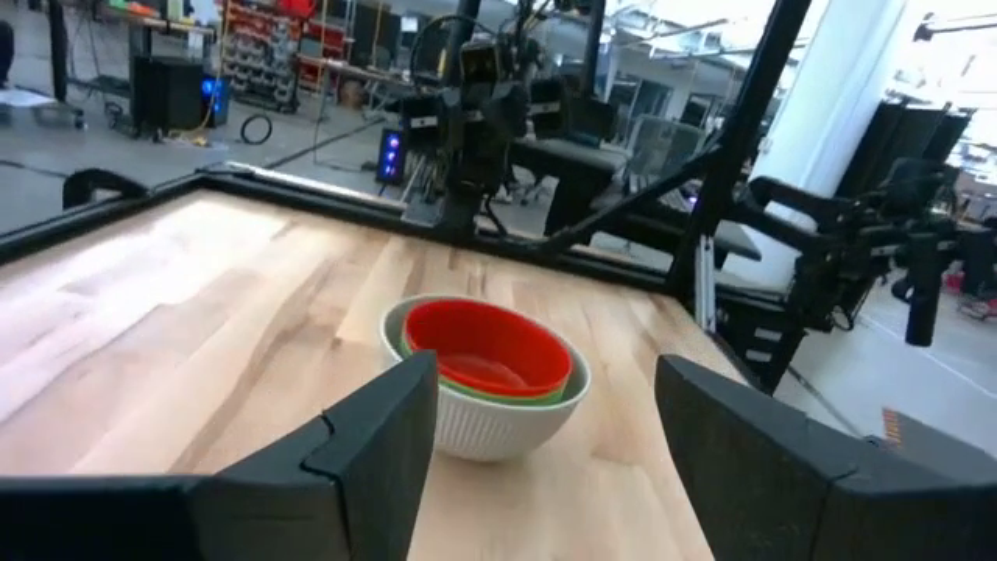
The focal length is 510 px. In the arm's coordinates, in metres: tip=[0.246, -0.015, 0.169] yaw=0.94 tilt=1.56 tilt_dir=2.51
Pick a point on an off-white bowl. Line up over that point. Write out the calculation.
Off-white bowl: at (485, 429)
Going straight down, the gripper lands: below the image
Gap right in the image ≈ 0.010 m
Gap up in the image ≈ 0.141 m
Image right, in the arm's axes = (cos(yaw), sin(yaw)) = (cos(0.94), sin(0.94)) = (0.590, 0.808)
Image up, in the arm's axes = (-sin(yaw), cos(yaw)) = (-0.808, 0.590)
Move = gap right × image right + gap up × image up = 0.010 × (0.590, 0.808) + 0.141 × (-0.808, 0.590) = (-0.108, 0.091) m
Target = tip + move = (0.246, -0.015) + (-0.108, 0.091) = (0.138, 0.076) m
Length of the move = √((-0.108)² + 0.091²) = 0.141 m
Lined up before moving (within 0.02 m)? 0.141 ≥ 0.02, so no
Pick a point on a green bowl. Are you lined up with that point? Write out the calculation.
Green bowl: at (549, 396)
Going straight down, the gripper lands: below the image
Gap right in the image ≈ 0.047 m
Gap up in the image ≈ 0.175 m
Image right, in the arm's axes = (cos(yaw), sin(yaw)) = (cos(0.94), sin(0.94)) = (0.590, 0.808)
Image up, in the arm's axes = (-sin(yaw), cos(yaw)) = (-0.808, 0.590)
Move = gap right × image right + gap up × image up = 0.047 × (0.590, 0.808) + 0.175 × (-0.808, 0.590) = (-0.114, 0.141) m
Target = tip + move = (0.246, -0.015) + (-0.114, 0.141) = (0.132, 0.126) m
Length of the move = √((-0.114)² + 0.141²) = 0.181 m
Lined up (within 0.02 m)? 0.181 ≥ 0.02, so no
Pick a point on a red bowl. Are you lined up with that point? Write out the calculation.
Red bowl: at (491, 351)
Going straight down, the gripper lands: below the image
Gap right in the image ≈ 0.014 m
Gap up in the image ≈ 0.264 m
Image right, in the arm's axes = (cos(yaw), sin(yaw)) = (cos(0.94), sin(0.94)) = (0.590, 0.808)
Image up, in the arm's axes = (-sin(yaw), cos(yaw)) = (-0.808, 0.590)
Move = gap right × image right + gap up × image up = 0.014 × (0.590, 0.808) + 0.264 × (-0.808, 0.590) = (-0.205, 0.167) m
Target = tip + move = (0.246, -0.015) + (-0.205, 0.167) = (0.041, 0.152) m
Length of the move = √((-0.205)² + 0.167²) = 0.264 m
Lined up (within 0.02 m)? 0.264 ≥ 0.02, so no
